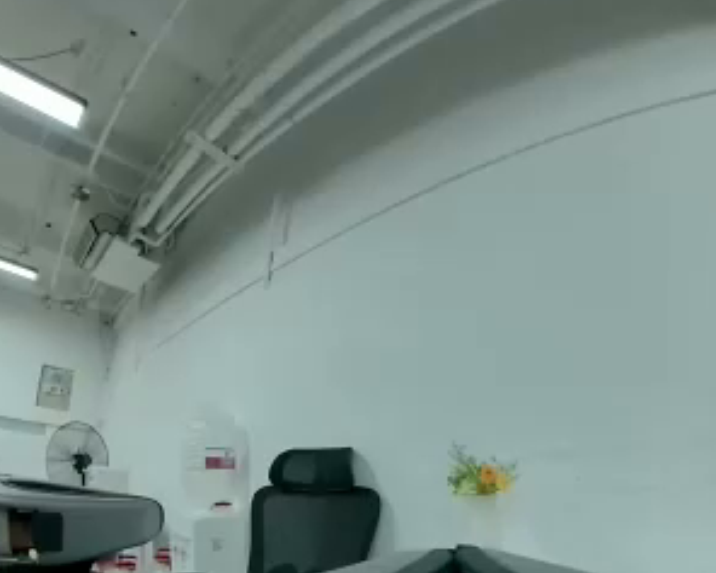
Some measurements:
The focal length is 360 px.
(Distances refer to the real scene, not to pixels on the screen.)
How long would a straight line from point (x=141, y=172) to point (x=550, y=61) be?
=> 315 cm
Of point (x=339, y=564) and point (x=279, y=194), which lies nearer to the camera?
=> point (x=339, y=564)
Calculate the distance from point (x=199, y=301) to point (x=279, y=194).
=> 104 cm
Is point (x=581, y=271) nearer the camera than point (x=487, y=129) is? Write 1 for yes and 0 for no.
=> 1
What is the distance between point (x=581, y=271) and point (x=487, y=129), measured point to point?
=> 80 cm
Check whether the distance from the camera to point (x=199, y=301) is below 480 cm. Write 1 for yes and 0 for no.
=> 1
